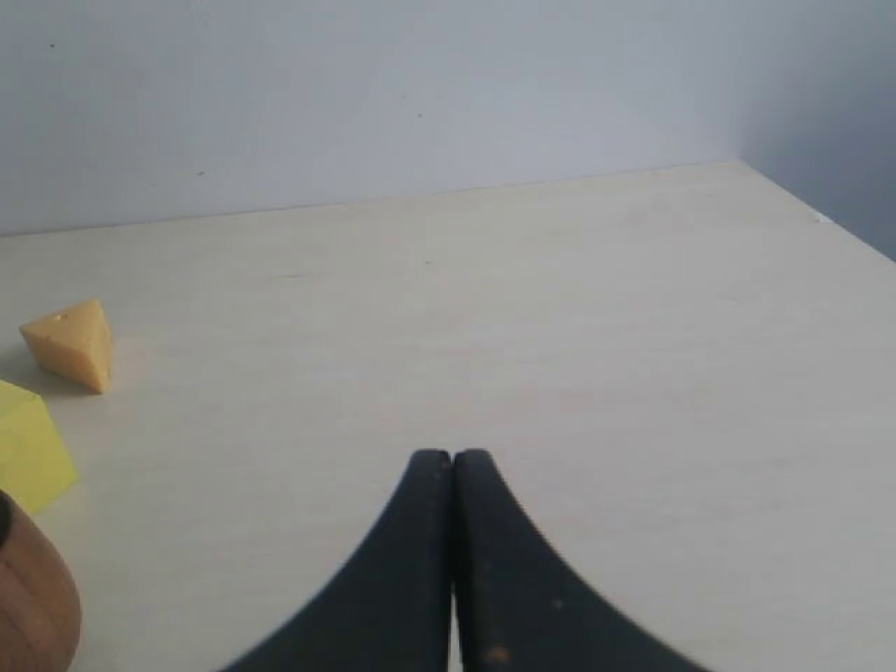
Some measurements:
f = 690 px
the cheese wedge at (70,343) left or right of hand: left
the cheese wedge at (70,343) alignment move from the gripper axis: left 22.2 cm and down 9.1 cm
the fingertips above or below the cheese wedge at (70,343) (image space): below
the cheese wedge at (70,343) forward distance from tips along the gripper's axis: 28.4 cm
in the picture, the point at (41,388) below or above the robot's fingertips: above
